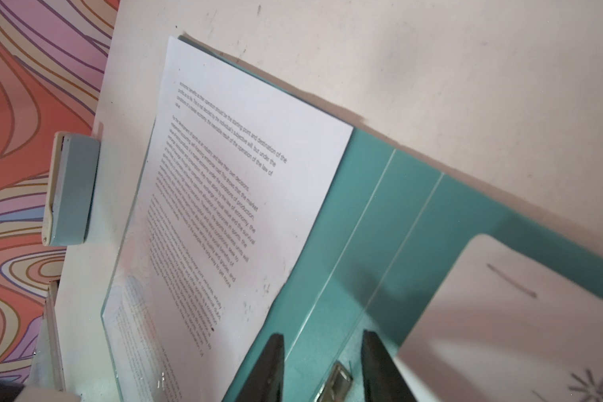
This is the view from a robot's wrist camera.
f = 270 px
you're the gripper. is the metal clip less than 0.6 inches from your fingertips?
No
